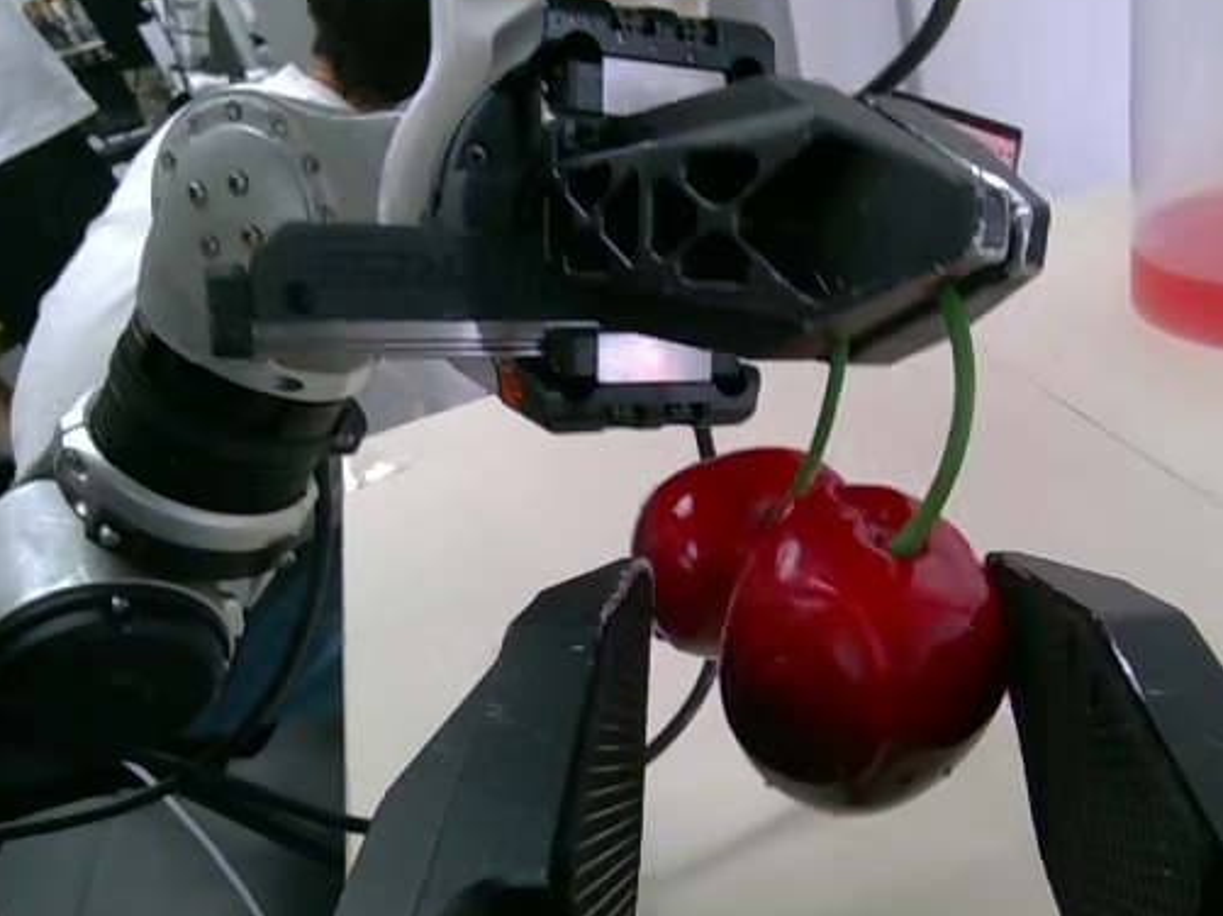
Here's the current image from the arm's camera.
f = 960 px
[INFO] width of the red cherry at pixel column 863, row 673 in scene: 1.0 in.
